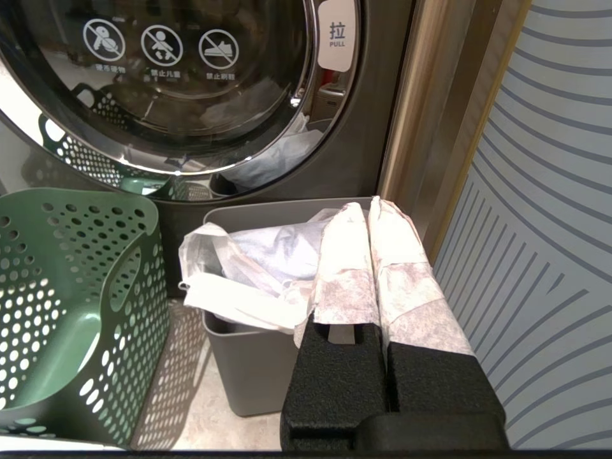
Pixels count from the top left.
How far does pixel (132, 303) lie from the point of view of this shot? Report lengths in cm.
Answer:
62.9
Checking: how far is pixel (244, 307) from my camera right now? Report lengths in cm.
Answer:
55.0
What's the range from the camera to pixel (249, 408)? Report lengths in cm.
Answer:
72.4
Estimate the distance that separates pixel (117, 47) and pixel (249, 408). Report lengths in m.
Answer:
0.598
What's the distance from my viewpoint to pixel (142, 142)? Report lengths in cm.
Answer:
66.2
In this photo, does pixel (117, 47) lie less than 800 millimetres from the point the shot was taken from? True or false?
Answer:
true
